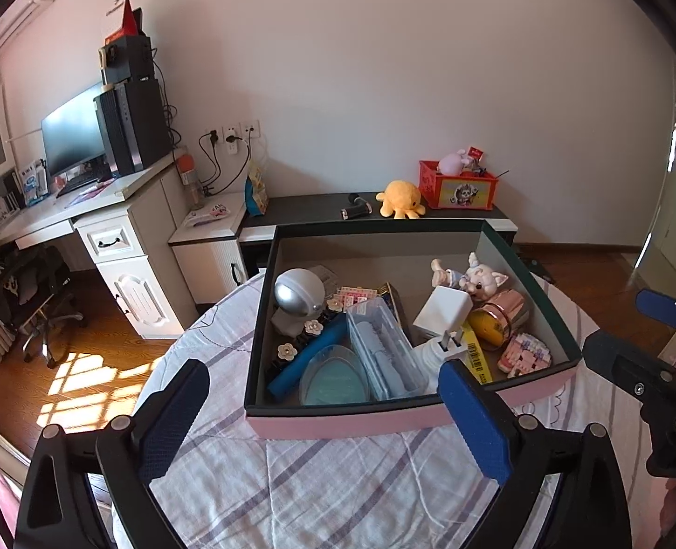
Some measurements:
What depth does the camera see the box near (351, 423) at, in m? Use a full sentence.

The camera sees the box near (351, 423) at a depth of 0.179m.

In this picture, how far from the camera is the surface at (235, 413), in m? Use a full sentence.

Looking through the camera, the surface at (235, 413) is about 0.213m away.

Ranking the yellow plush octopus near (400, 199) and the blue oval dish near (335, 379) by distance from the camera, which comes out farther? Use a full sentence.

Of the yellow plush octopus near (400, 199) and the blue oval dish near (335, 379), the one farther from the camera is the yellow plush octopus.

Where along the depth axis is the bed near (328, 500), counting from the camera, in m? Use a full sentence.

The camera is separated from the bed near (328, 500) by 0.158m.

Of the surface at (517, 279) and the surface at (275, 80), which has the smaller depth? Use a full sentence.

The nearer to the camera, of the surface at (517, 279) and the surface at (275, 80), is the surface at (517, 279).

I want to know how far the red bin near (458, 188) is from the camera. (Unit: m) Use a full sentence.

Along the camera's viewing axis, the red bin near (458, 188) is 1.143m out.

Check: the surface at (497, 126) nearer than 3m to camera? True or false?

True.

